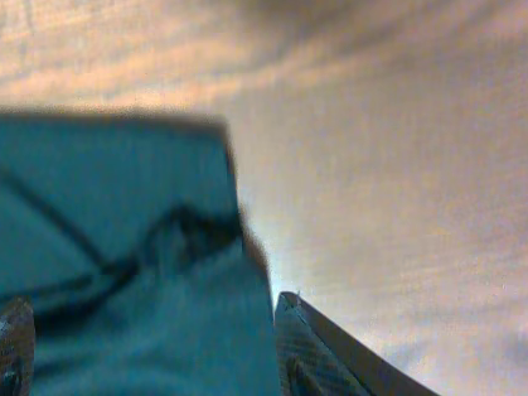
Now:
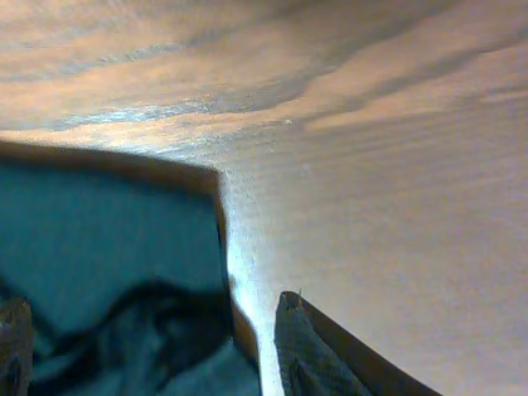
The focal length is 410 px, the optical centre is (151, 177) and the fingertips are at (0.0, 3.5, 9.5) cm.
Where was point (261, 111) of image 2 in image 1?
[253, 73]
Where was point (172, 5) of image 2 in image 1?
[187, 5]
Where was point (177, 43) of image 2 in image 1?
[191, 31]
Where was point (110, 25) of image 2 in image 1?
[144, 24]
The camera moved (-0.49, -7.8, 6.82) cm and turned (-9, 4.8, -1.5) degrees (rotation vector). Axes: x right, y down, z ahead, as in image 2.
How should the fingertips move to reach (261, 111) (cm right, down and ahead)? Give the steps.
In image 1: (253, 73)
Lens distortion: small
With the camera's turn undone = (253, 73) rotated by (9, -4.8, 1.5) degrees = (225, 6)
Parallax in y = 6 - 111 = -105 px
Pixels from centre = 6 - 177 = -171 px
Depth = (focal length * move down - pixels from centre * move ahead) / parallax = (410 * (-7.8) - (-171) * 6.82) / (-105) = (-3198 - (-1166.22)) / (-105) = -2031.78 / (-105) = 19.4 cm
Right of the camera = (x - centre x) * depth / focal length = (261 - 151) * 19.4 / 410 = 5.2 cm
Down from the camera = (y - centre y) * depth / focal length = (111 - 177) * 19.4 / 410 = -3.1 cm
Offset = (right, down, depth) - fingertips = (5.2, -3.1, 19.4) - (0.0, 3.5, 9.5) = (5.2, -6.6, 9.9) cm
Is that point where the fingertips would close? no
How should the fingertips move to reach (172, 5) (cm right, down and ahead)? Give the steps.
In image 1: (187, 5)
Lens distortion: small
With the camera's turn undone = (187, 5) rotated by (9, -4.8, 1.5) degrees = (160, -75)
Parallax in y = -75 - 5 = -80 px
Pixels from centre = -75 - 177 = -252 px
Depth = (focal length * move down - pixels from centre * move ahead) / parallax = (410 * (-7.8) - (-252) * 6.82) / (-80) = (-3198 - (-1718.64)) / (-80) = -1479.36 / (-80) = 18.5 cm
Right of the camera = (x - centre x) * depth / focal length = (172 - 151) * 18.5 / 410 = 0.9 cm
Down from the camera = (y - centre y) * depth / focal length = (5 - 177) * 18.5 / 410 = -7.8 cm
Offset = (right, down, depth) - fingertips = (0.9, -7.8, 18.5) - (0.0, 3.5, 9.5) = (0.9, -11.3, 9.0) cm
Is that point where the fingertips would close? no
